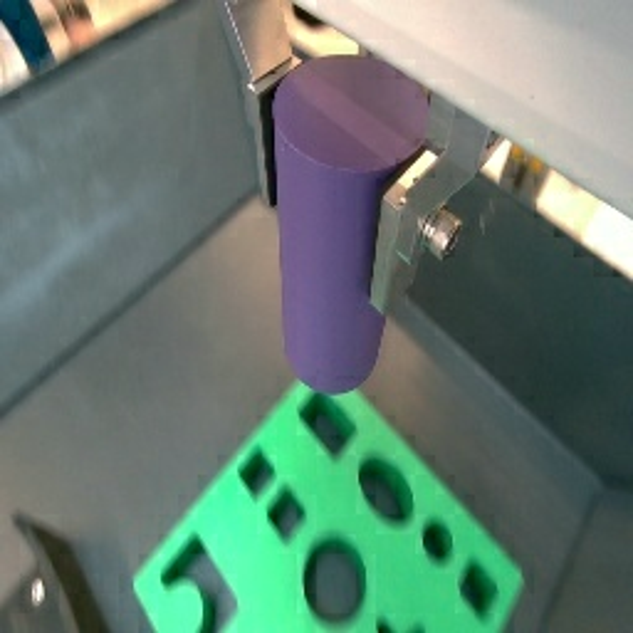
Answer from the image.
### Find the cylinder and give the pixel. Answer "null" if you can't see it.
(x=330, y=236)

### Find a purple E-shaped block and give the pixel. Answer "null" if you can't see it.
null

### Locate any block with one point. Answer "null" if you can't see it.
(x=236, y=508)

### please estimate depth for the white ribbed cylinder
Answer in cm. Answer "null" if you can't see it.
null

